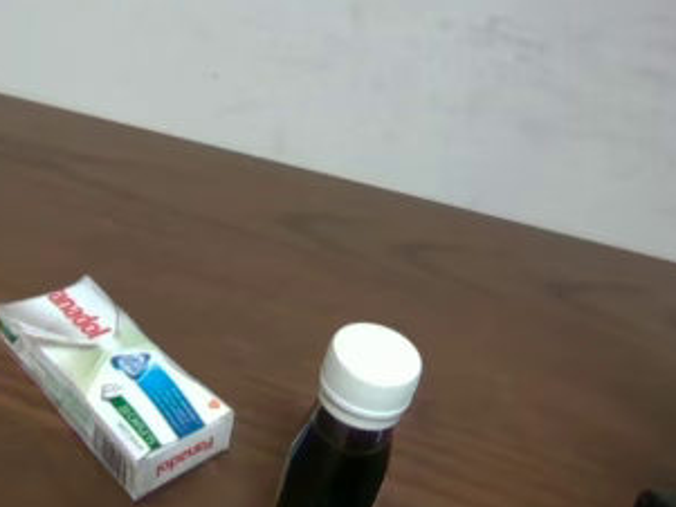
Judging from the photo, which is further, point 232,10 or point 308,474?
point 232,10

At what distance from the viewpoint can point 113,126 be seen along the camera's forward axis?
0.599 metres

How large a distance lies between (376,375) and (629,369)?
1.014 feet

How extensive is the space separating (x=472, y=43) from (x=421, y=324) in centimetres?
23.1

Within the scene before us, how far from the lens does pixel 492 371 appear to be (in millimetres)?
434

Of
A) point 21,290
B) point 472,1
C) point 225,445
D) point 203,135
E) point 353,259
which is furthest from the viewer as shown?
point 203,135

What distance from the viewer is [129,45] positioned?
1.891ft

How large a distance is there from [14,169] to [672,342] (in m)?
0.472

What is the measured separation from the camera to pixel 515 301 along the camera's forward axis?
1.680 feet

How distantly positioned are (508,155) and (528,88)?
5.5cm

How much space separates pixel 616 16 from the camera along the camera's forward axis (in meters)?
0.547

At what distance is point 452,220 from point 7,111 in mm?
373

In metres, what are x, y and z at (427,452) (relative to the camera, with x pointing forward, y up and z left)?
(0.361, -0.097, -0.043)

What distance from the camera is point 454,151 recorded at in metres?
0.601

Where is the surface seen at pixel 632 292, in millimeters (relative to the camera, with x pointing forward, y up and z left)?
(567, -30, -217)

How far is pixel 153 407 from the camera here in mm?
290

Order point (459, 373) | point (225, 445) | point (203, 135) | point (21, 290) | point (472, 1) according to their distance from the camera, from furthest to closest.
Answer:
point (203, 135), point (472, 1), point (459, 373), point (21, 290), point (225, 445)

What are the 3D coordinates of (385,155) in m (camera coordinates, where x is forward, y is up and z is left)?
(0.607, 0.079, -0.037)

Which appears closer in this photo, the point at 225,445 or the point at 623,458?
the point at 225,445

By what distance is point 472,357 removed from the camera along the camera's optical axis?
0.440 metres

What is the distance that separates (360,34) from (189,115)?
0.154 metres

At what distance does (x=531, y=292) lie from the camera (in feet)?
1.730

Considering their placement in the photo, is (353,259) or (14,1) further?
(14,1)
